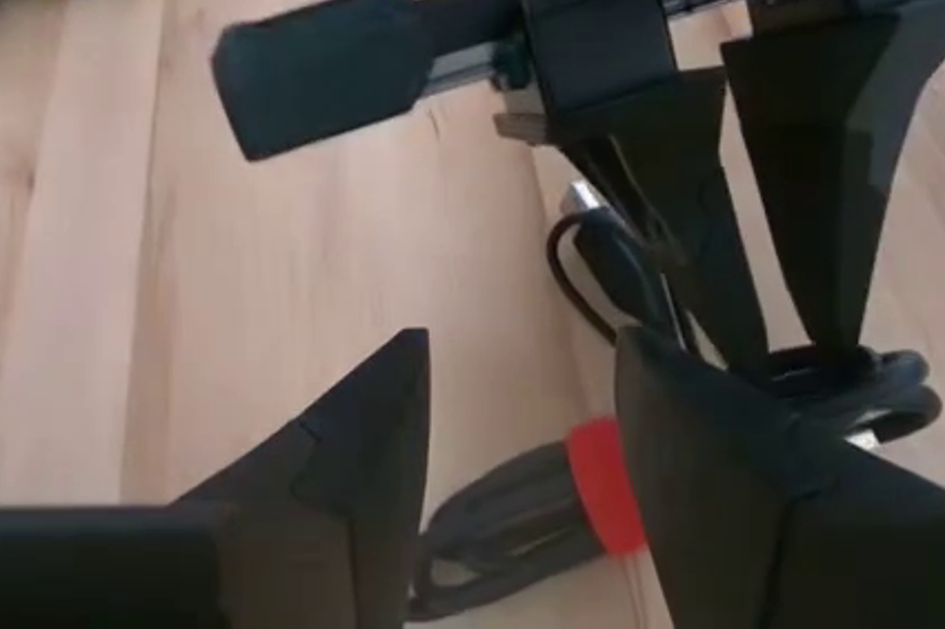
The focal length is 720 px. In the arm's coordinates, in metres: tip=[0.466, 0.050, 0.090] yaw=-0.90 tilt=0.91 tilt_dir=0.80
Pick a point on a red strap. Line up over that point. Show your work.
Red strap: pixel (594, 438)
Spot straight below the gripper: (552, 460)
Gap right in the image ≈ 0.010 m
Gap up in the image ≈ 0.003 m
Image right, in the arm's axes = (cos(yaw), sin(yaw)) = (cos(-0.90), sin(-0.90)) = (0.622, -0.783)
Image up, in the arm's axes = (-sin(yaw), cos(yaw)) = (0.783, 0.622)
Move = gap right × image right + gap up × image up = 0.010 × (0.622, -0.783) + 0.003 × (0.783, 0.622) = (0.009, -0.006) m
Target = tip + move = (0.466, 0.050) + (0.009, -0.006) = (0.475, 0.044) m
Distance to move = √(0.009² + (-0.006)²) = 0.011 m
Lined up before the move (within 0.02 m)? 0.011 < 0.02, so yes
